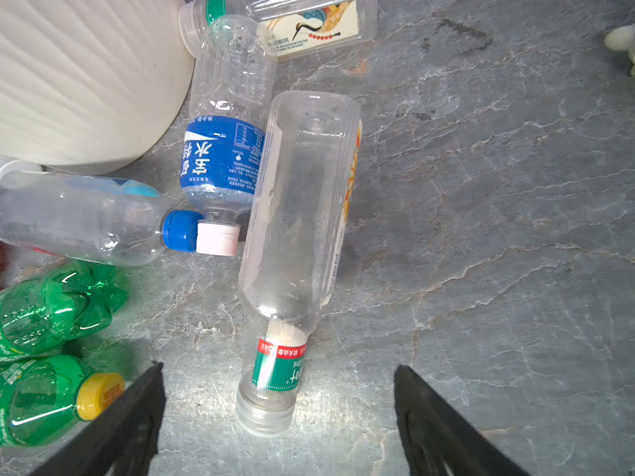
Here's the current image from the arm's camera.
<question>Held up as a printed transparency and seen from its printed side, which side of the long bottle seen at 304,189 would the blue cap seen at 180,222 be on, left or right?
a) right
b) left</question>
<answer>b) left</answer>
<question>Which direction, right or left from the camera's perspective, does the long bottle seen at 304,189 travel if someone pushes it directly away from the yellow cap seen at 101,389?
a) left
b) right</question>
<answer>b) right</answer>
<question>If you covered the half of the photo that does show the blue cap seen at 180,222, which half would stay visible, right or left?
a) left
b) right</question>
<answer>b) right</answer>
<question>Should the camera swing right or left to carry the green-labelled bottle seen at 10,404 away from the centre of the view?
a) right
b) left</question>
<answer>a) right</answer>
